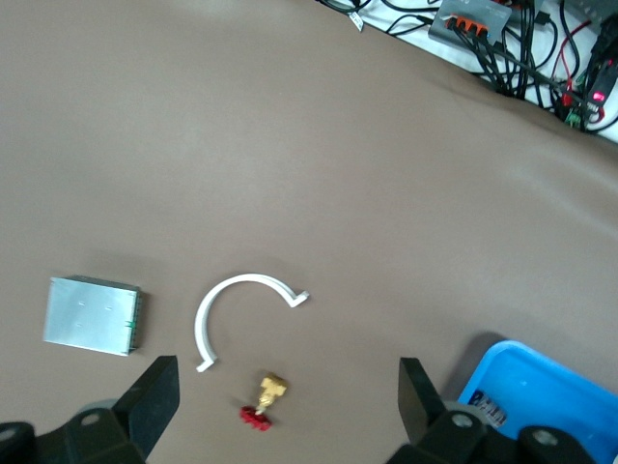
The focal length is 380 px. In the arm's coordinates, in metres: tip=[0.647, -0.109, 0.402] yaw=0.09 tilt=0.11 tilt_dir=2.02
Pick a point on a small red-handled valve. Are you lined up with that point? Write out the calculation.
Small red-handled valve: at (262, 404)
Where the gripper would land: (316, 280)
Error right in the picture ~ -0.082 m
Error up in the picture ~ -0.179 m
Picture right, in the arm's axes = (cos(yaw), sin(yaw)) = (cos(0.09), sin(0.09)) = (0.996, 0.090)
Picture up, in the arm's axes = (-sin(yaw), cos(yaw)) = (-0.090, 0.996)
Move = error right * picture right + error up * picture up = -0.082 * (0.996, 0.090) + (-0.179) * (-0.090, 0.996) = (-0.066, -0.186) m
New position = tip + move = (0.647, -0.109) + (-0.066, -0.186) = (0.581, -0.295) m
Distance to move = sqrt((-0.066)**2 + (-0.186)**2) = 0.197 m
Lined up (within 0.02 m)? 0.197 >= 0.02, so no
